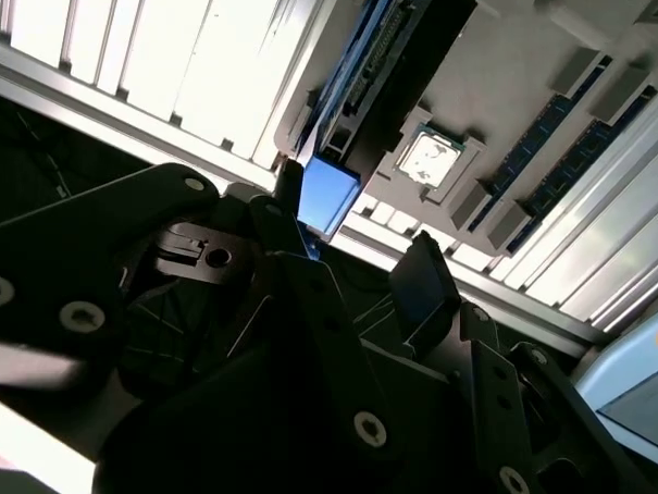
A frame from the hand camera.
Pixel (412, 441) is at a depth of 0.08 m.
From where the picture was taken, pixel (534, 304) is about 0.39 m away.
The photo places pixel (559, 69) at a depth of 0.28 m.
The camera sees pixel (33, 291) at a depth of 0.06 m.
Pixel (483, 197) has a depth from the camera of 0.31 m.
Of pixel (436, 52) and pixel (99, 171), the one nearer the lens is pixel (436, 52).
